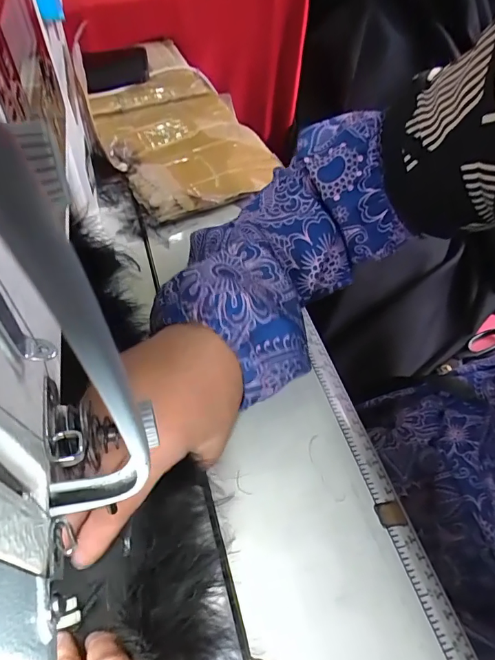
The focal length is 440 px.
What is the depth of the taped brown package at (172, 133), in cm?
48.0
